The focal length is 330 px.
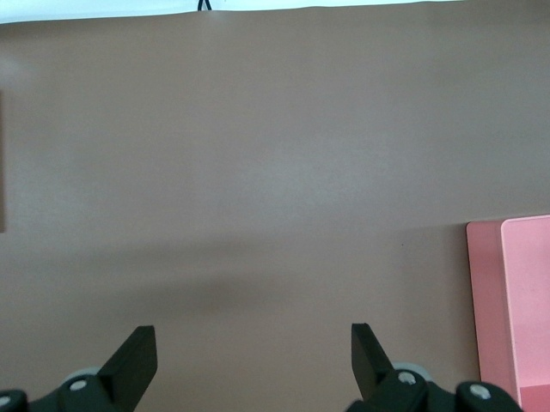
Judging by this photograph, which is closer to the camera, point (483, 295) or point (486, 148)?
point (483, 295)

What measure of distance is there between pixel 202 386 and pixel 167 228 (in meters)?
0.27

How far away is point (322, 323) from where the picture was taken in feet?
1.86

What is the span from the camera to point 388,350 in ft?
1.88

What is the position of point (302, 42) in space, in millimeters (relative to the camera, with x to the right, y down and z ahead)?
(43, -285, 571)

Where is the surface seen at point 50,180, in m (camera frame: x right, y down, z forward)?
(-0.381, -0.045, 0.553)

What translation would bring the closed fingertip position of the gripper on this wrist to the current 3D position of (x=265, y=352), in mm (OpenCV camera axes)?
(-10, 187, 400)

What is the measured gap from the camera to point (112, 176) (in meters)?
0.56

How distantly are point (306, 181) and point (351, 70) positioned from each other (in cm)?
20.9

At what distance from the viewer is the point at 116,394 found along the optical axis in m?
0.11

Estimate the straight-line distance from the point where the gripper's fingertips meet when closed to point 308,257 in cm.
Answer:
41.1

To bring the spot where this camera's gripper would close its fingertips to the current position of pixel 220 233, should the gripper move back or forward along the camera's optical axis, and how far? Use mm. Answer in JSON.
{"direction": "forward", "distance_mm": 399}

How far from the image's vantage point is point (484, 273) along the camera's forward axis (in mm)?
533

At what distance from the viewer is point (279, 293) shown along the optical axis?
22.27 inches

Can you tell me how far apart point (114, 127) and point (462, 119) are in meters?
0.60

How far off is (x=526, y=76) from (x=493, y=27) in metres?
0.11

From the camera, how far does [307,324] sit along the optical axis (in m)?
0.57

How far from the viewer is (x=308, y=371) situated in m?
0.57

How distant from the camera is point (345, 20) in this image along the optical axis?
1.882 feet

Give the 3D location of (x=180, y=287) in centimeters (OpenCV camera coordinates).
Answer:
(-16.4, 13.6, 55.9)

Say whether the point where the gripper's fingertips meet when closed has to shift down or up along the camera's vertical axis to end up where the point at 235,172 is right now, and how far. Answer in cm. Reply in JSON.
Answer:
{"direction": "up", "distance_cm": 12.0}

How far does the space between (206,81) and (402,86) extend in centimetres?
33.9

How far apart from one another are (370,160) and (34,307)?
0.62 metres
